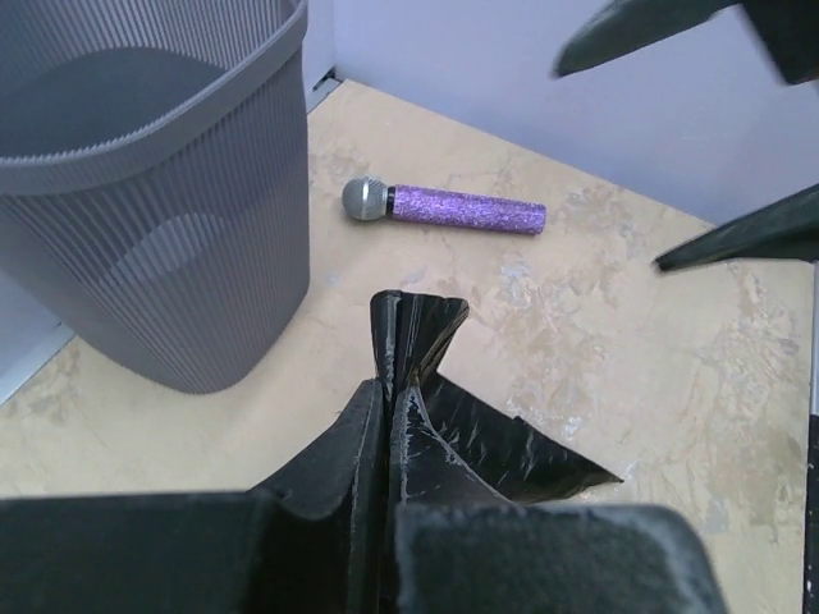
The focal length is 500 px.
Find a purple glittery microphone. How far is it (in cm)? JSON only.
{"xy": [367, 198], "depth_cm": 56.7}
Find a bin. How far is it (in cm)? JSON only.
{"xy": [132, 250], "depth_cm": 28.2}
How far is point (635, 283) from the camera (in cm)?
59.3
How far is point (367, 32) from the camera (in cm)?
71.5
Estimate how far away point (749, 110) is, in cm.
56.7
